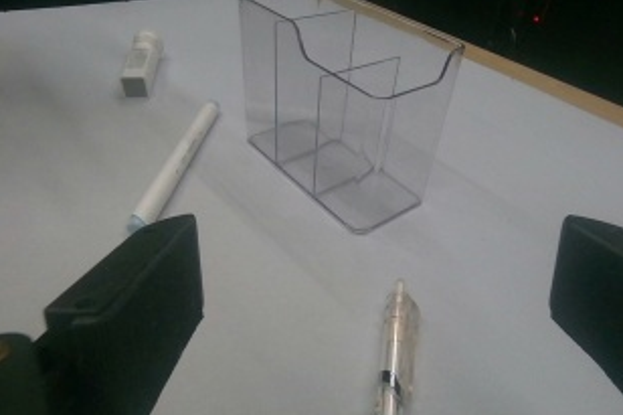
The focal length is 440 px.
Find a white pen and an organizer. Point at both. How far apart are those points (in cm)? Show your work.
White pen: pixel (164, 183), depth ~ 26.1 cm
Organizer: pixel (334, 84), depth ~ 21.8 cm
Offset across the image ~ 11.1 cm
Depth offset = 26.1 - 21.8 = 4.3 cm
Total distance = sqrt(offset across the image**2 + depth offset**2) = sqrt(11.1**2 + 4.3**2) = 11.9 cm
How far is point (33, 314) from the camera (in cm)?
19.8
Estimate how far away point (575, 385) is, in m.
0.193
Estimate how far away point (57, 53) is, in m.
0.411
